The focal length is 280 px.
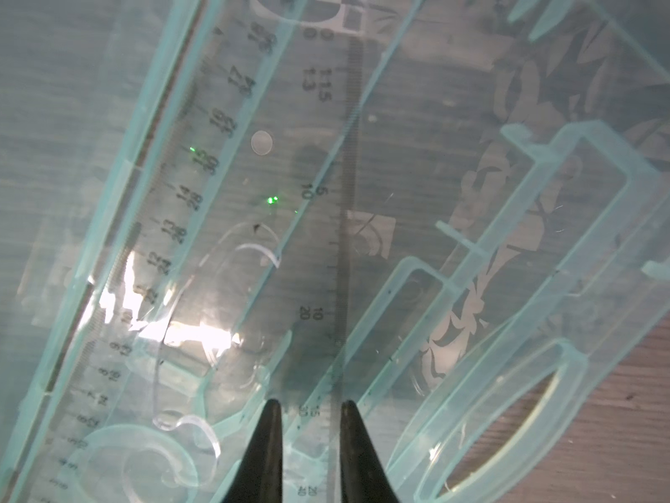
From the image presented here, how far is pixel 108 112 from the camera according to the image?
7.3cm

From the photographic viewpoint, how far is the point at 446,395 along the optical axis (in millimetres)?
102

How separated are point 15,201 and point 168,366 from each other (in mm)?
64

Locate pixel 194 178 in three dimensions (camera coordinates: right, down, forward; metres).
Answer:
(-0.040, -0.019, 0.078)

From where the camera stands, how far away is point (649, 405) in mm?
109

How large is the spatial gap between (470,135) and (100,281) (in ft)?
0.38

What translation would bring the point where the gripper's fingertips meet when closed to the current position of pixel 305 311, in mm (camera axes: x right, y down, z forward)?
(-6, -33, -5)

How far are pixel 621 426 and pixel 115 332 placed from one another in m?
0.18

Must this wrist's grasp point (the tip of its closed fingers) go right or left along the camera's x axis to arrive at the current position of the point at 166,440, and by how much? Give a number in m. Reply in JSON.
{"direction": "left", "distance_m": 0.057}

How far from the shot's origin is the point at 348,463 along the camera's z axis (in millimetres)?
70

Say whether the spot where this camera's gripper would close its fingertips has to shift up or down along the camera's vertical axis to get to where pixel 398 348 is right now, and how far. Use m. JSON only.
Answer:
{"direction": "up", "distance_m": 0.021}

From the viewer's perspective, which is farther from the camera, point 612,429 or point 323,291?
point 612,429

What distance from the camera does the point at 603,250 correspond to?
0.09m

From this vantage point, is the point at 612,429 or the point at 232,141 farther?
the point at 612,429

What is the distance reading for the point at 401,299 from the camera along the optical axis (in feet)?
0.30

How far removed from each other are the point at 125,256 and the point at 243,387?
0.179ft

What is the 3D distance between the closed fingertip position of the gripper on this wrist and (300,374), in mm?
15

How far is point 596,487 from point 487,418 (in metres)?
0.06

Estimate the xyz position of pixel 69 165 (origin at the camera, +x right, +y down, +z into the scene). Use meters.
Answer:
(-0.075, -0.023, 0.076)

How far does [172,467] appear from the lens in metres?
0.10

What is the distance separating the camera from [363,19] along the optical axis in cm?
7.1

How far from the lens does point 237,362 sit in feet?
0.30

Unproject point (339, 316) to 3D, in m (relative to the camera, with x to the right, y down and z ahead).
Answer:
(0.001, 0.020, 0.091)

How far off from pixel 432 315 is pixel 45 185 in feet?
0.40

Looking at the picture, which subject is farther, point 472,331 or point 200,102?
point 472,331
